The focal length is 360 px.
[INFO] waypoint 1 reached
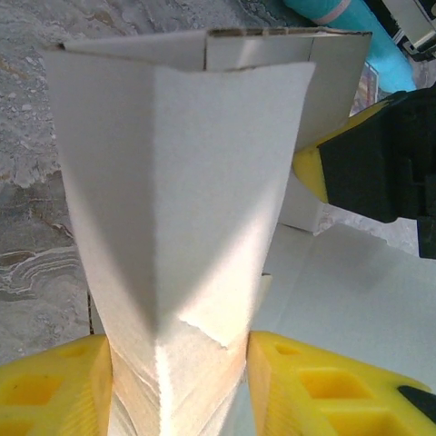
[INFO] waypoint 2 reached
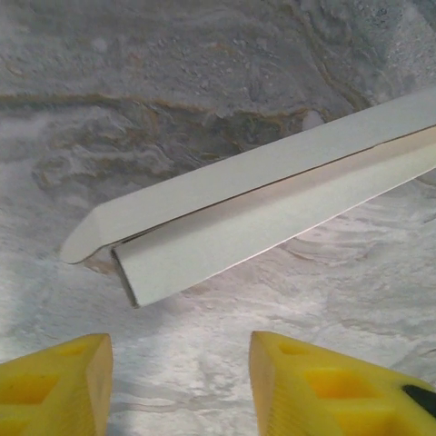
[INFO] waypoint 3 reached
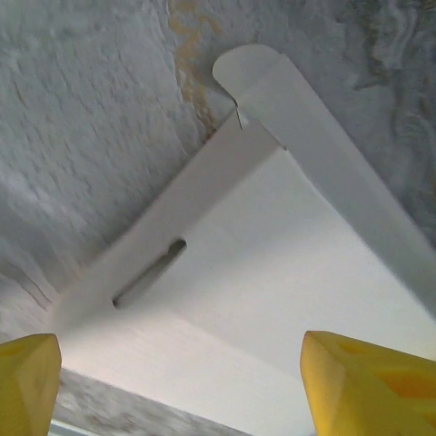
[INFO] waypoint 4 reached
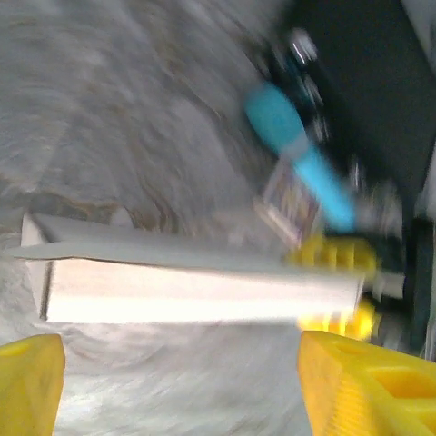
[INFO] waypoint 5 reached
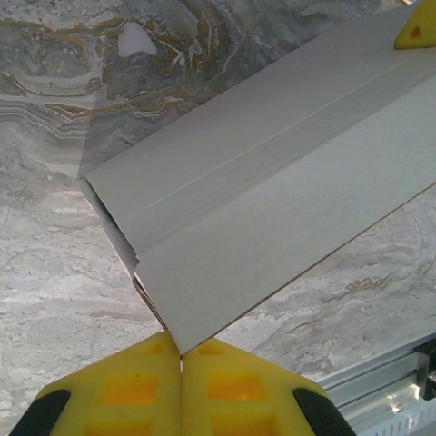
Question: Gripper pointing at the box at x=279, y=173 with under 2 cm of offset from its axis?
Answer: no

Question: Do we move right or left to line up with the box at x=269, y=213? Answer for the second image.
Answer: right

